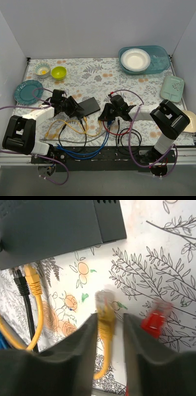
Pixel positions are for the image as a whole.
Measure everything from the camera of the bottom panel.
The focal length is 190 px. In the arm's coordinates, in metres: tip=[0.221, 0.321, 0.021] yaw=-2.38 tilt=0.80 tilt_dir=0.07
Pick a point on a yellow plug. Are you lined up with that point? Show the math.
Yellow plug: at (105, 312)
Going straight down, the gripper lands at: (118, 313)
Gap right in the picture ≈ -0.011 m
Gap up in the picture ≈ -0.002 m
Picture right, in the arm's axes = (cos(yaw), sin(yaw)) = (cos(-2.38), sin(-2.38)) = (-0.724, -0.690)
Picture up, in the arm's axes = (-sin(yaw), cos(yaw)) = (0.690, -0.724)
Move = gap right · picture right + gap up · picture up = -0.011 · (-0.724, -0.690) + (-0.002) · (0.690, -0.724) = (0.007, 0.009) m
Target = tip + move = (0.221, 0.321) + (0.007, 0.009) = (0.228, 0.330) m
Distance to move = √(0.007² + 0.009²) = 0.011 m
Lined up (within 0.02 m)? 0.011 < 0.02, so yes
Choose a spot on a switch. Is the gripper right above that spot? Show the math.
Switch: at (44, 213)
Going straight down, the gripper lands at: (118, 313)
Gap right in the picture ≈ -0.046 m
Gap up in the picture ≈ 0.075 m
Picture right, in the arm's axes = (cos(yaw), sin(yaw)) = (cos(-2.38), sin(-2.38)) = (-0.724, -0.690)
Picture up, in the arm's axes = (-sin(yaw), cos(yaw)) = (0.690, -0.724)
Move = gap right · picture right + gap up · picture up = -0.046 · (-0.724, -0.690) + 0.075 · (0.690, -0.724) = (0.085, -0.023) m
Target = tip + move = (0.221, 0.321) + (0.085, -0.023) = (0.306, 0.298) m
Distance to move = √(0.085² + (-0.023)²) = 0.088 m
Lined up (within 0.02 m)? 0.088 ≥ 0.02, so no
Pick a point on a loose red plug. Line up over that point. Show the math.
Loose red plug: at (156, 320)
Going straight down, the gripper lands at: (118, 313)
Gap right in the picture ≈ 0.037 m
Gap up in the picture ≈ 0.011 m, after correcting for the viewing angle (in raw pixels, the point is below the landing spot)
Picture right, in the arm's axes = (cos(yaw), sin(yaw)) = (cos(-2.38), sin(-2.38)) = (-0.724, -0.690)
Picture up, in the arm's axes = (-sin(yaw), cos(yaw)) = (0.690, -0.724)
Move = gap right · picture right + gap up · picture up = 0.037 · (-0.724, -0.690) + 0.011 · (0.690, -0.724) = (-0.019, -0.033) m
Target = tip + move = (0.221, 0.321) + (-0.019, -0.033) = (0.202, 0.288) m
Distance to move = √((-0.019)² + (-0.033)²) = 0.038 m
Lined up to begin with (within 0.02 m)? 0.038 ≥ 0.02, so no
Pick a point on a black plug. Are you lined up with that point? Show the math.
Black plug: at (18, 278)
Going straight down, the gripper lands at: (118, 313)
Gap right in the picture ≈ -0.124 m
Gap up in the picture ≈ 0.010 m
Picture right, in the arm's axes = (cos(yaw), sin(yaw)) = (cos(-2.38), sin(-2.38)) = (-0.724, -0.690)
Picture up, in the arm's axes = (-sin(yaw), cos(yaw)) = (0.690, -0.724)
Move = gap right · picture right + gap up · picture up = -0.124 · (-0.724, -0.690) + 0.010 · (0.690, -0.724) = (0.097, 0.078) m
Target = tip + move = (0.221, 0.321) + (0.097, 0.078) = (0.318, 0.399) m
Distance to move = √(0.097² + 0.078²) = 0.124 m
Lined up (within 0.02 m)? 0.124 ≥ 0.02, so no
